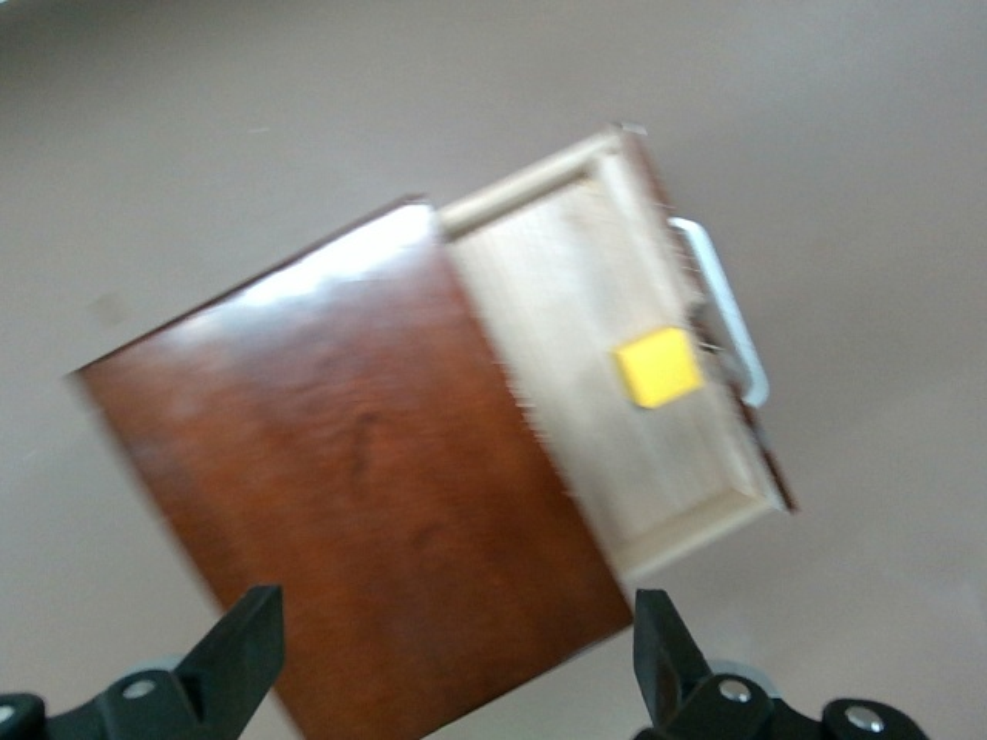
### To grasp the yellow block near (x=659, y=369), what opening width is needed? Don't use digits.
two inches

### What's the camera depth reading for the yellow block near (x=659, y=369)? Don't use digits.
eighteen inches

